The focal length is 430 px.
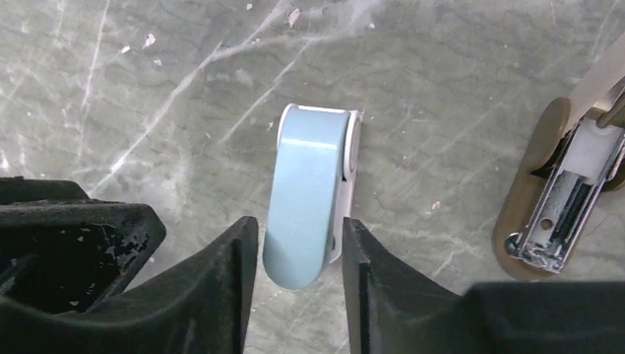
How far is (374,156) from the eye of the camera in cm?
17.5

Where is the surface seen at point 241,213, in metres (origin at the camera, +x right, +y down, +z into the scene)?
(-0.032, 0.016, 0.192)

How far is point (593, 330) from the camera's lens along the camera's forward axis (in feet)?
0.103

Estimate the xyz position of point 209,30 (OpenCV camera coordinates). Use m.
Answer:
(-0.045, -0.063, 0.183)

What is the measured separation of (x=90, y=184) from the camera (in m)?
0.209

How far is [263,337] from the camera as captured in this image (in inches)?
7.82

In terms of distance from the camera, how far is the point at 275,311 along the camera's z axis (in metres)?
0.195

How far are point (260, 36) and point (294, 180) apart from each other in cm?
7.0

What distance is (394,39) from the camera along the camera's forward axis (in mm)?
166

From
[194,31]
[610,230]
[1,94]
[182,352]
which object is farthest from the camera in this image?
[1,94]

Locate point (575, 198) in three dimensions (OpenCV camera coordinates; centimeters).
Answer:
(8.9, 0.7, 14.2)

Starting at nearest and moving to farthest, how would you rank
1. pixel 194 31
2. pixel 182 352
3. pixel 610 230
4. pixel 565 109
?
1. pixel 182 352
2. pixel 565 109
3. pixel 610 230
4. pixel 194 31

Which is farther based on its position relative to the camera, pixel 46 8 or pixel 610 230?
pixel 46 8

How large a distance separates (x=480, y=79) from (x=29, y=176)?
21.9cm

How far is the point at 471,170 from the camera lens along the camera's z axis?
166 millimetres

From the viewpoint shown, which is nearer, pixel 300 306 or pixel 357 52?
pixel 357 52

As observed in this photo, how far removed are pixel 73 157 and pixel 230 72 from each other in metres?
0.093

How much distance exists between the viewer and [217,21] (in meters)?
0.182

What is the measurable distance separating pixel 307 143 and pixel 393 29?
60 millimetres

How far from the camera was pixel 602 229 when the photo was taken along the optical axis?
15.9cm

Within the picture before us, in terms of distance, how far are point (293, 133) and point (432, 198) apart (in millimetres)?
64

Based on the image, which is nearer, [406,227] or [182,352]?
[182,352]

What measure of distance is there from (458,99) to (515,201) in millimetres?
44
